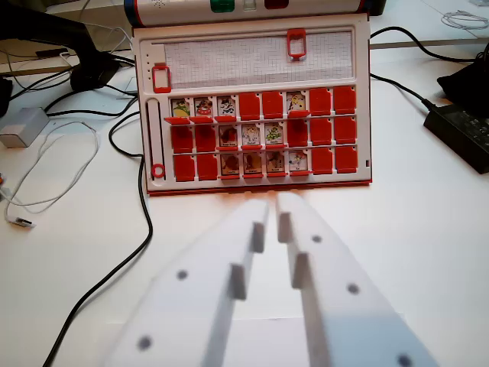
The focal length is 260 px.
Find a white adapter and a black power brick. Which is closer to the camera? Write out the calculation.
White adapter: pixel (21, 126), depth: about 45.1 cm
Black power brick: pixel (459, 136), depth: about 37.3 cm
Compare the depths: 37.3 < 45.1
Answer: black power brick
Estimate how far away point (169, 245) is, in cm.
32.2
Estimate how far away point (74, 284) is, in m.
0.30
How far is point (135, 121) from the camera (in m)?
0.49
